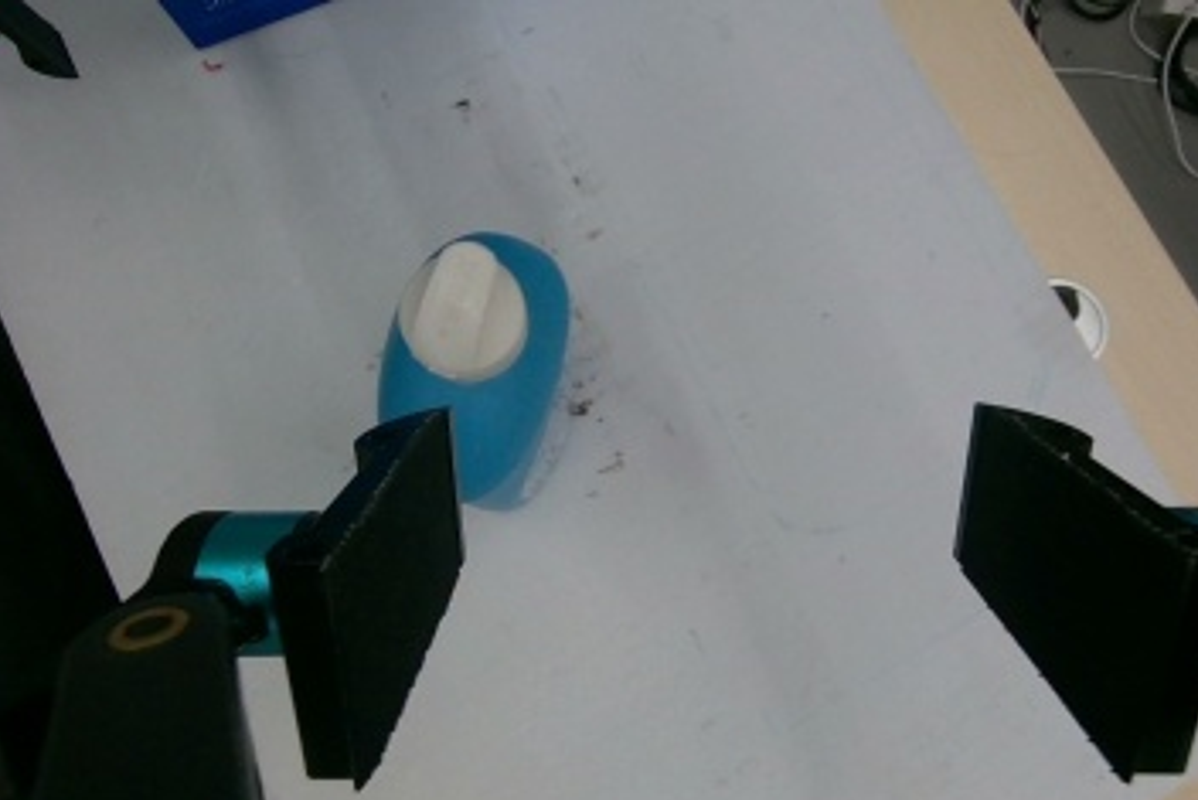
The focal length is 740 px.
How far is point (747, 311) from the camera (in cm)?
39.7
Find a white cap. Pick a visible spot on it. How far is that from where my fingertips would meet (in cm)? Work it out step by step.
Where the fingertips would meet: at (690, 451), depth: about 11.2 cm
White cap: at (464, 308), depth: about 18.6 cm
Forward = object depth - fingertip depth = 18.6 - 11.2 = 7.4 cm
Right of the fingertips: about -5.1 cm
Down from the fingertips: about -3.2 cm
Total distance = sqrt(forward^2 + right^2 + down^2) = sqrt(7.4^2 + (-5.1)^2 + (-3.2)^2) = 9.5 cm
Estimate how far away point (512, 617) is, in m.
0.36
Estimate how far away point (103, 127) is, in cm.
38.8
